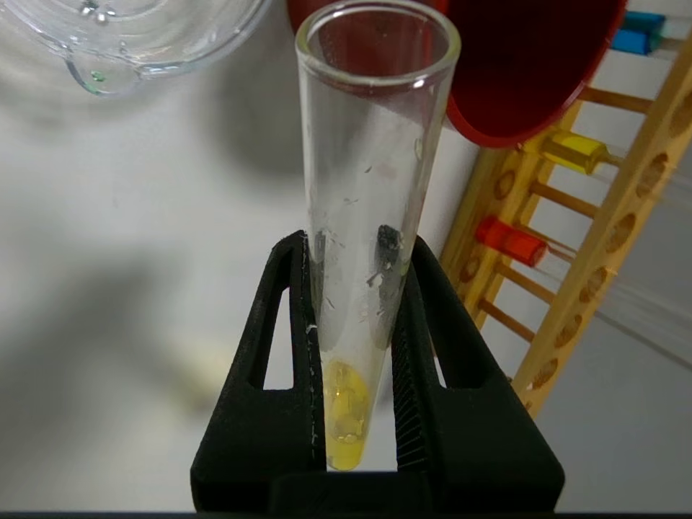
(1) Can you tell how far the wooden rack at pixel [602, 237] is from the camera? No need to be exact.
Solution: Around 24 centimetres.
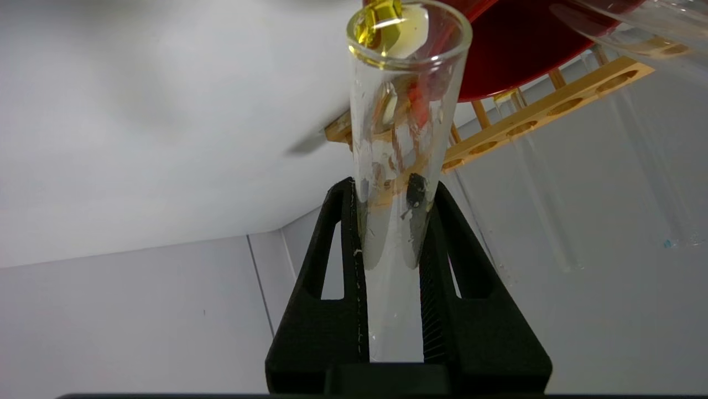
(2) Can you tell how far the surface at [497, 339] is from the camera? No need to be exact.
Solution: Around 8 centimetres.
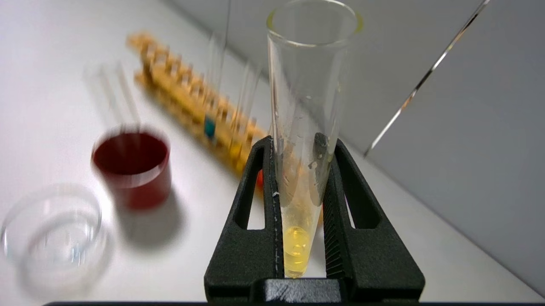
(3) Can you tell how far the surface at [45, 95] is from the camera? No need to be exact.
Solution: Around 43 centimetres.
